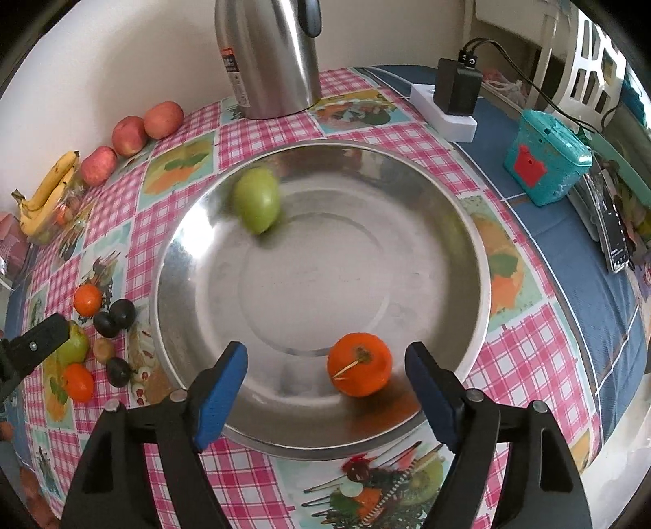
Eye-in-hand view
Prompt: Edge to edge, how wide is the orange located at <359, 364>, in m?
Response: ~0.035 m

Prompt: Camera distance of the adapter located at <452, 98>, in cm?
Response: ~19.3 cm

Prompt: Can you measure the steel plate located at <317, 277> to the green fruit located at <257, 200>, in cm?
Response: ~7.5 cm

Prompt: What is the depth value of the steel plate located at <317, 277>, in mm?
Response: ~179 mm

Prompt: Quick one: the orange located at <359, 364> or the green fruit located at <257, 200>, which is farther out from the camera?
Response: the green fruit

